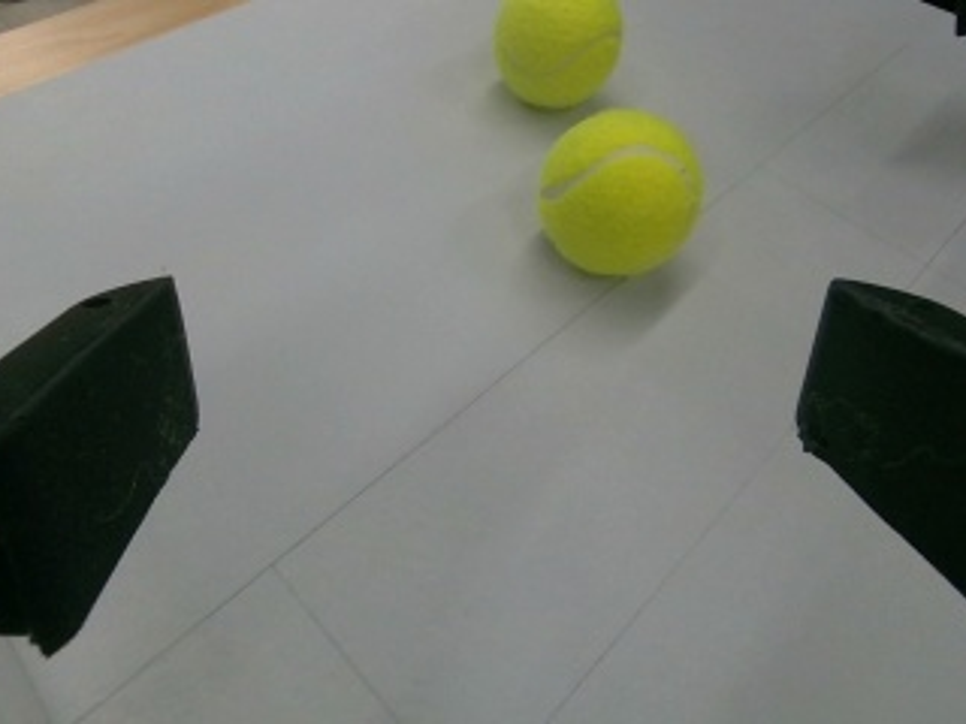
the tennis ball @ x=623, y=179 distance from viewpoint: 0.242 meters.
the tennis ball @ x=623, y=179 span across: 0.062 meters.
